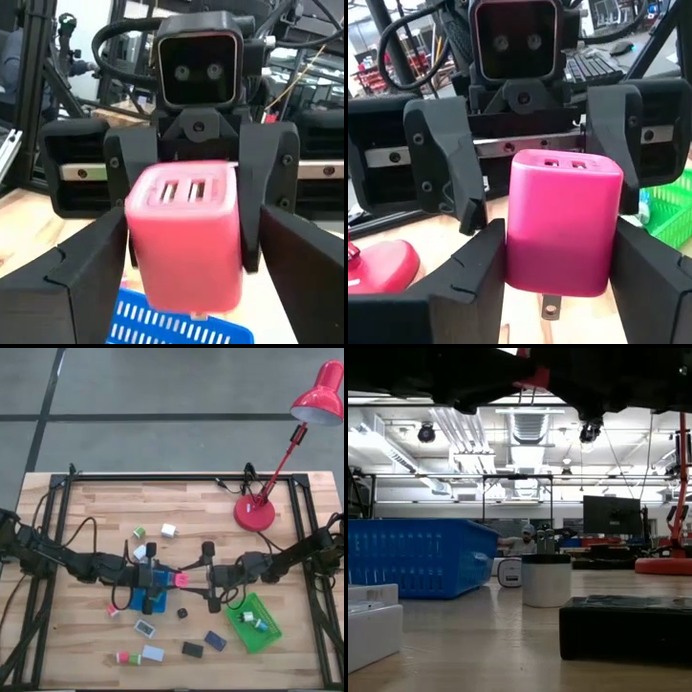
The pink charger block seen at (563, 221) is at a depth of 8.7 cm.
Seen from the camera, of the point at (455, 115) and the point at (612, 228) the further one is the point at (455, 115).
The camera depth at the point at (587, 238) is 8.7 cm.
The point at (612, 228) and the pink charger block seen at (563, 221) are 1.4 cm apart.
The point at (585, 289) and the point at (506, 59) differ in depth, and the closer of them is the point at (585, 289).
